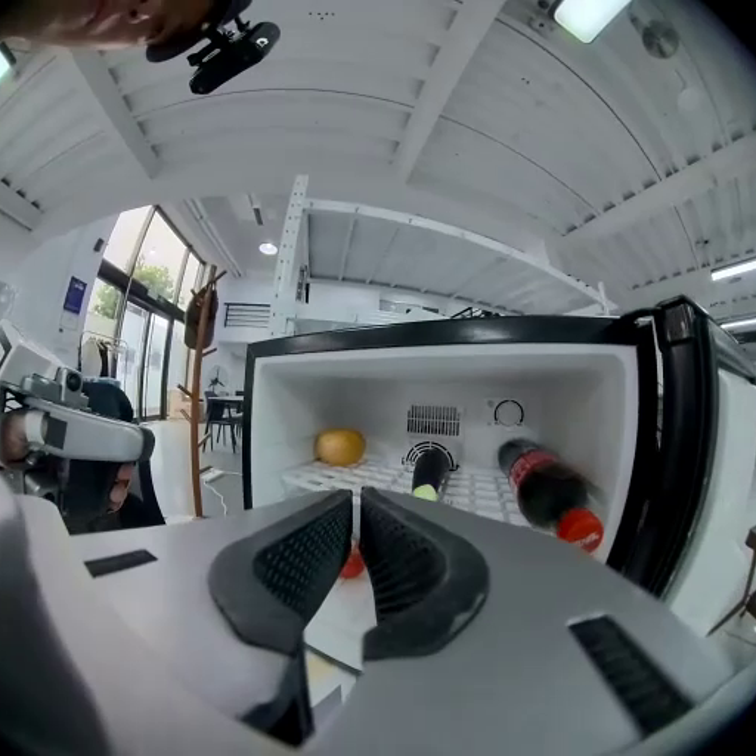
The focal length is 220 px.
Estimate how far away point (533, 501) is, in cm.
13.9
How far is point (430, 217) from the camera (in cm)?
147.7
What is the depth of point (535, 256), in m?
1.569
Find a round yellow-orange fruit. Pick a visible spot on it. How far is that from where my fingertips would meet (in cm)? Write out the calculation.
Where the fingertips would meet: pixel (342, 482), depth ≈ 10.7 cm
Round yellow-orange fruit: pixel (341, 448), depth ≈ 32.5 cm
Ahead = object depth − fingertip depth = 32.5 − 10.7 = 21.8 cm
Right of the fingertips ≈ -1.5 cm
Down from the fingertips ≈ 5.3 cm
Straight-line distance = √(ahead² + right² + down²) = √(21.8² + (-1.5)² + 5.3²) = 22.5 cm
